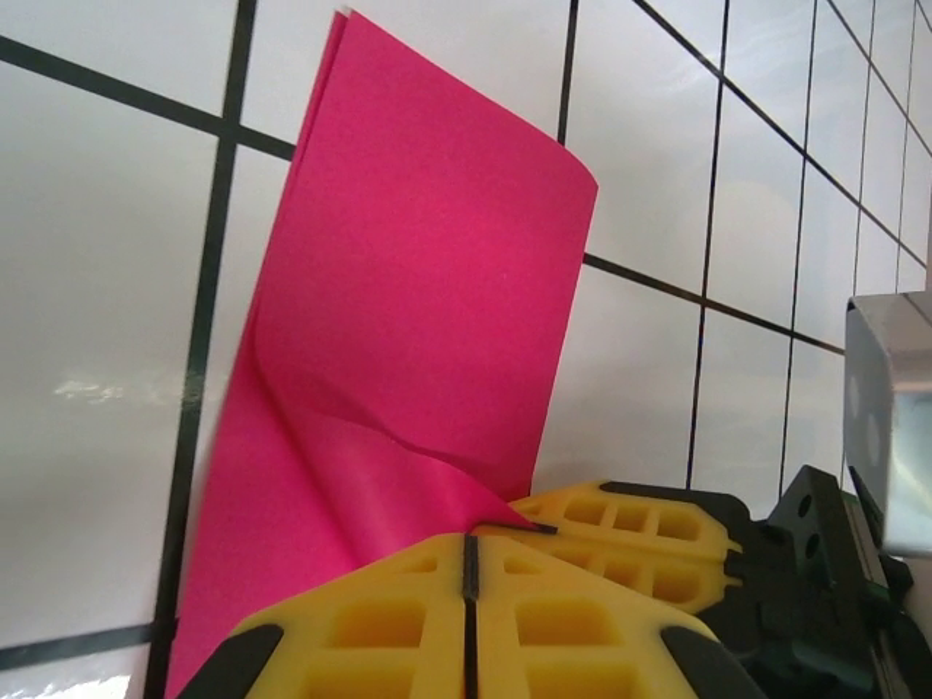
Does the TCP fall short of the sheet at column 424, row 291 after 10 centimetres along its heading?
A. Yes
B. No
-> B.
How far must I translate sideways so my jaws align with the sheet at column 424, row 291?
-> Left by 0.5 inches
